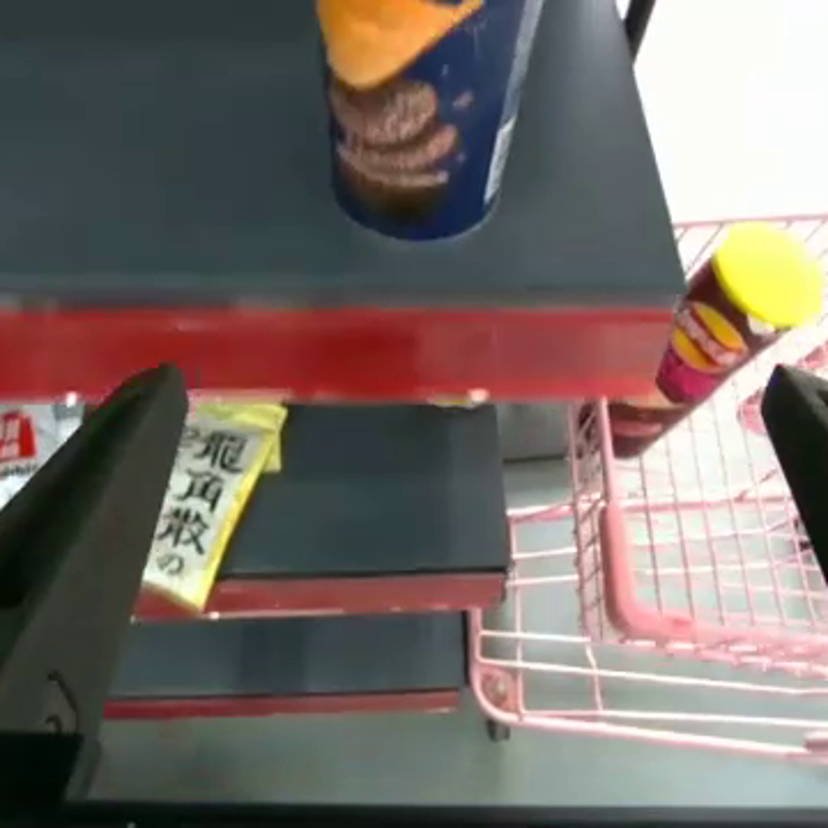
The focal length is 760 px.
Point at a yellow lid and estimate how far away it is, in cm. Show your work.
Pixel: (771, 277)
Opposite edges: (715, 253), (822, 295)
Size in the image = √((822 - 715)² + (295 - 253)²) = 115 px
Actual size ≈ 6.7 cm
Distance from the camera = focal length · actual size / size in the image = 760 · 6.7 / 115 = 44.3 cm
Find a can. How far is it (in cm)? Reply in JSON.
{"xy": [424, 56], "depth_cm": 21.0}
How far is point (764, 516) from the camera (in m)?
1.196
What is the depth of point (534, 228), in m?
0.290
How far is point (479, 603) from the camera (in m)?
0.679
